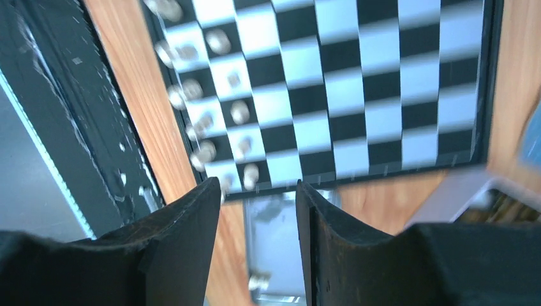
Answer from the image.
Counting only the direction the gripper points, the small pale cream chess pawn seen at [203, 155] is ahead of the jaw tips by 9.4cm.
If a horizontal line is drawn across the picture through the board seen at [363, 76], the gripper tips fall below it.
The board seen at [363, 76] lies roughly 17.5cm from the fingertips.
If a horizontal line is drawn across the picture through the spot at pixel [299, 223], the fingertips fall above it.
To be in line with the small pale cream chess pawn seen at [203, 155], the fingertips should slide 6.0cm to the left.
